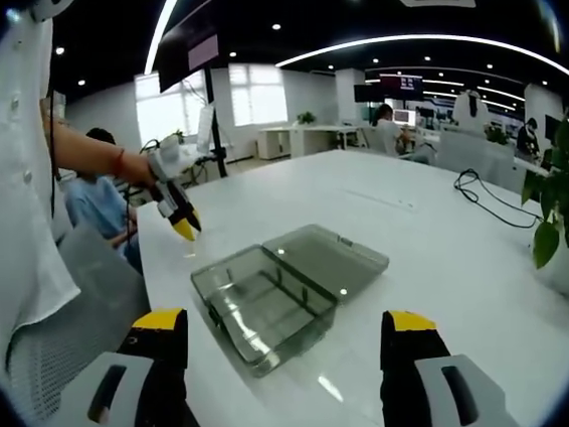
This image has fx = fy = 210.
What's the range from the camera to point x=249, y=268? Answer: Around 31.6 centimeters.
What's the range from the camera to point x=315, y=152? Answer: Around 408.2 centimeters.
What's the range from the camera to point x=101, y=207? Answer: Around 71.9 centimeters.
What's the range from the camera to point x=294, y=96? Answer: Around 538.1 centimeters.
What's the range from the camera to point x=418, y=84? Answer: Around 186.1 centimeters.
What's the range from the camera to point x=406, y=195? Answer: Around 55.4 centimeters.
